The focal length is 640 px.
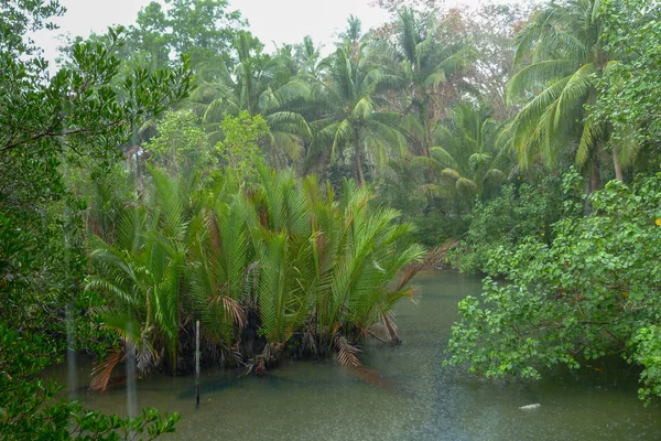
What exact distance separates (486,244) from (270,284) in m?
10.2

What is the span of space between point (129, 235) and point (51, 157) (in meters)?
6.42

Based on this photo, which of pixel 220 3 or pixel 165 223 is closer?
pixel 165 223

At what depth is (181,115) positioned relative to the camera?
1805cm

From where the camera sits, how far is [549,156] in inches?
545

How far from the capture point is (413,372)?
827 centimetres

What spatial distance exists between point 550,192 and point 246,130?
8.21m

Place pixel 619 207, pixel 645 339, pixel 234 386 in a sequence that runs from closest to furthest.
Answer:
1. pixel 645 339
2. pixel 619 207
3. pixel 234 386

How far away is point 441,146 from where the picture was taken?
2355 centimetres

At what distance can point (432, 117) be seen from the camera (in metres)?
28.4

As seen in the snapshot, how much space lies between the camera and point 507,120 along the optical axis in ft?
66.8

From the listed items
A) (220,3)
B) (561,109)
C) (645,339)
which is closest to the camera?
(645,339)

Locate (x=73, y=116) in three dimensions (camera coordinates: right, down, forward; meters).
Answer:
(-0.98, -0.40, 2.42)

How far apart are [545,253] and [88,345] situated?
5479 mm

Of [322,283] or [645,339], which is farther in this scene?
[322,283]

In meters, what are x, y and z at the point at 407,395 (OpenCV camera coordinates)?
(0.88, 2.01, 7.34)

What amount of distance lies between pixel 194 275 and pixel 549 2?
11048mm

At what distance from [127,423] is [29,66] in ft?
5.37

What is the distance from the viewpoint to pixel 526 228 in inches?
656

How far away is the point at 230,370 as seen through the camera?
334 inches

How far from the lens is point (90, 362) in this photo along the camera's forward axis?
9.02m

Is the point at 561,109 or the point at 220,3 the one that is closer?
the point at 561,109

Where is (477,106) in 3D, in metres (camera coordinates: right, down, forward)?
(6.19, -4.80, 26.78)
